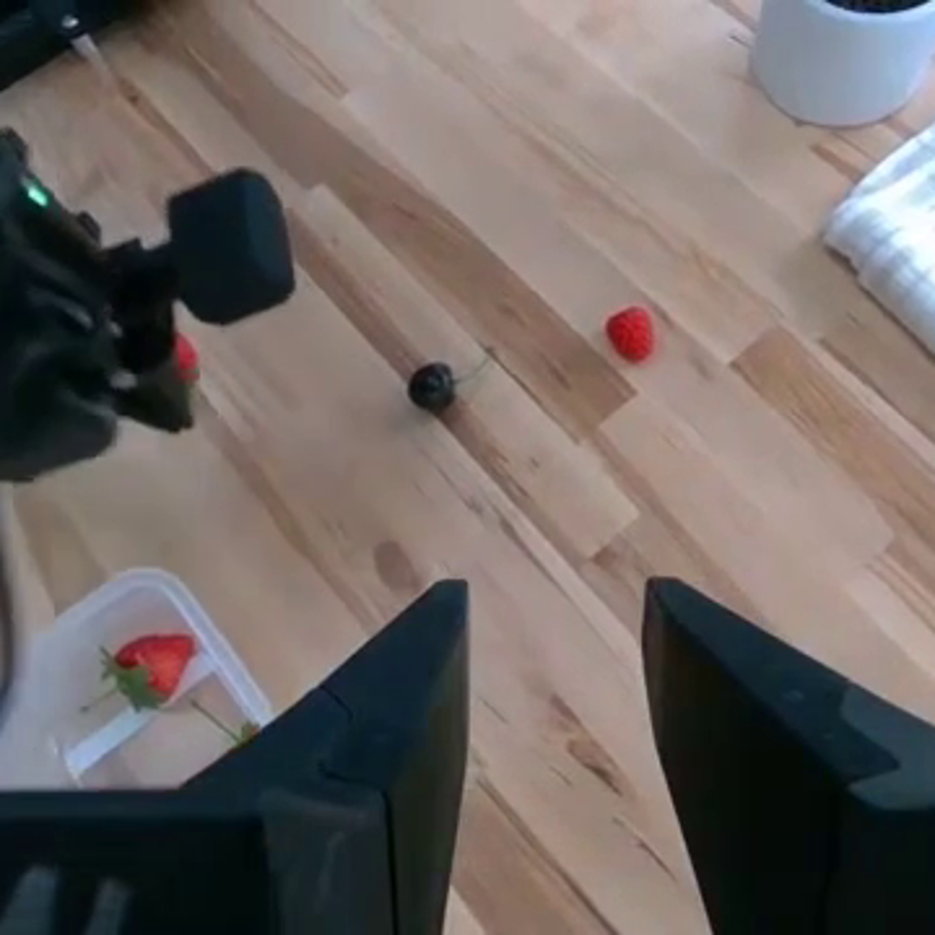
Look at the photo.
> Quick one: is the red strawberry @ x=144, y=671 under 2 cm wide? Return a boolean.
false
> Give me the depth of the red strawberry @ x=144, y=671.
Looks like 38.6 cm.
